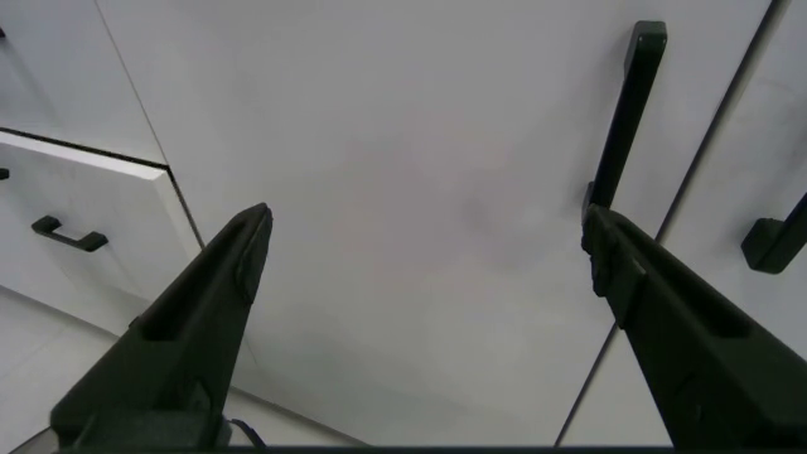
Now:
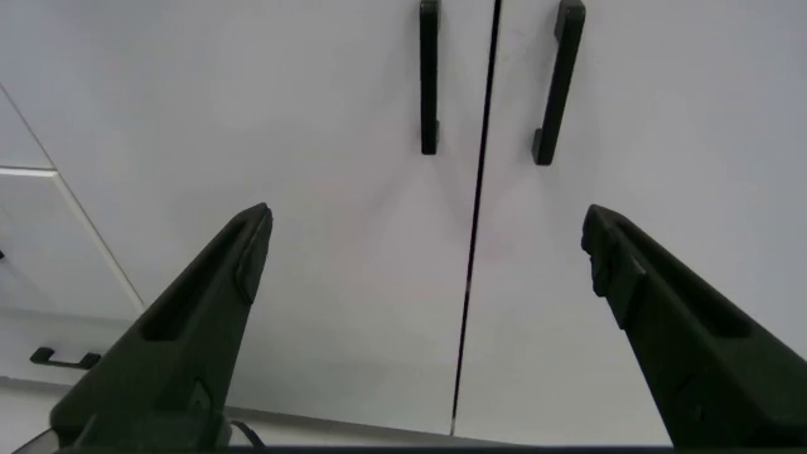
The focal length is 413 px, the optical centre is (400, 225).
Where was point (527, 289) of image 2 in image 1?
hidden
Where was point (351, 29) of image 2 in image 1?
[529, 60]
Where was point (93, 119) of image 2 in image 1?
[210, 123]
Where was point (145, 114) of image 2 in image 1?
[263, 125]
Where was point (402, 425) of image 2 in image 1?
out of view
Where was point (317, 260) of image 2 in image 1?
[417, 304]
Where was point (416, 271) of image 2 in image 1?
[532, 341]
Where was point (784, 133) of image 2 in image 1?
out of view
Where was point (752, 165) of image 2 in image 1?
out of view
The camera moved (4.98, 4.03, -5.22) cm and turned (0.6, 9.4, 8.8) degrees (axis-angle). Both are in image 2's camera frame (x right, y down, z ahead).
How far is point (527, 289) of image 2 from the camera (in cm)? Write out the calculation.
Same point in image 1: hidden, so can't triangulate
Depth by eye ≈ 38.9 cm
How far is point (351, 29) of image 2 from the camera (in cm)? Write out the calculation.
Same point in image 1: (529, 60)
Lens distortion: small
With the camera's turn undone = (529, 60) rotated by (-0.6, -9.4, -8.8) degrees = (432, 58)
Parallax in x = 432 − 351 = 81 px
Pixels from centre = 432 − 400 = 32 px
Depth = (focal length × move right − pixels from centre × move ahead) / parallax = (413 × 4.98 − 32 × (-5.22)) / 81 = (2056.74 − (-167.04)) / 81 = 2223.78 / 81 = 27.5 cm
